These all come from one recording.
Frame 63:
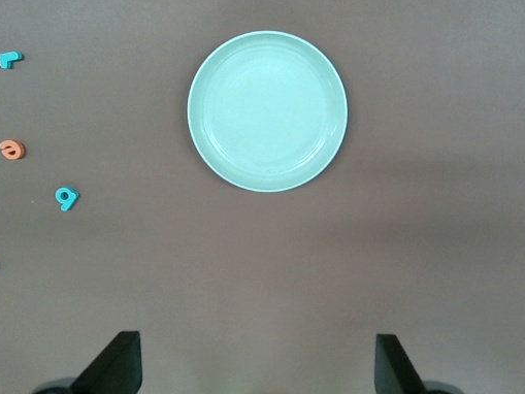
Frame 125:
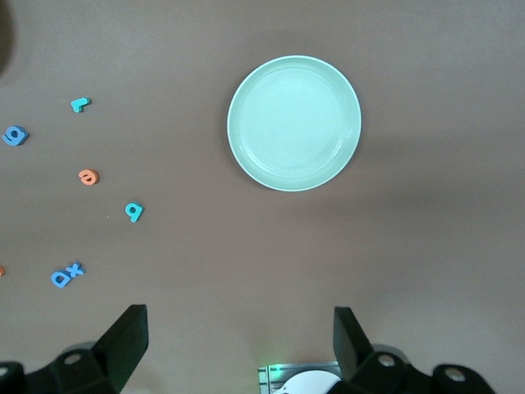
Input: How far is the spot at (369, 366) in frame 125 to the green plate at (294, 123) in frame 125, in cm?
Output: 42.0 centimetres.
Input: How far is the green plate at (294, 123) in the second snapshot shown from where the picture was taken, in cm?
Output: 48.7 centimetres.
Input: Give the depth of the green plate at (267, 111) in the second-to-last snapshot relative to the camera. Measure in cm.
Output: 51.5 centimetres.
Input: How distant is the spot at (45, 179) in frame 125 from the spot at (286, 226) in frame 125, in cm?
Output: 40.8 centimetres.
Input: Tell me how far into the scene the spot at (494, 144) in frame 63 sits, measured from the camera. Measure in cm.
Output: 52.3 centimetres.
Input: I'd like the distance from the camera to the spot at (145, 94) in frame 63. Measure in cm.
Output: 51.8 centimetres.
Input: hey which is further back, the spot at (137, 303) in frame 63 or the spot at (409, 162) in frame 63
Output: The spot at (137, 303) in frame 63.
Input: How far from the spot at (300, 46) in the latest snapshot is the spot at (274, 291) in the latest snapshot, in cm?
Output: 42.1 centimetres.
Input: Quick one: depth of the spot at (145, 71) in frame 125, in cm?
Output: 46.3 centimetres.
